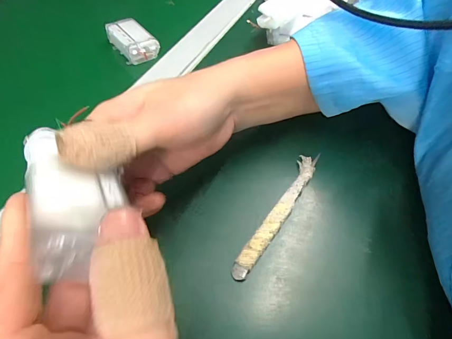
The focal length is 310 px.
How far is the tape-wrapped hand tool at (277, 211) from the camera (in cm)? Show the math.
Edges: (311, 157), (235, 280)
Physical size across the line of sight ≈ 11.0 cm
Size in pixels = sqrt((311 - 235)^2 + (280 - 157)^2) = 145 px
Depth = focal length * physical size / size in pixels = 310 * 11.0 / 145 = 23.5 cm
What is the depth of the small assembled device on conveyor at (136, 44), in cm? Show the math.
Edges: (115, 21), (149, 60)
Physical size across the line of sight ≈ 6.0 cm
Size in pixels = sqrt((149 - 115)^2 + (60 - 21)^2) = 52 px
Depth = focal length * physical size / size in pixels = 310 * 6.0 / 52 = 35.8 cm
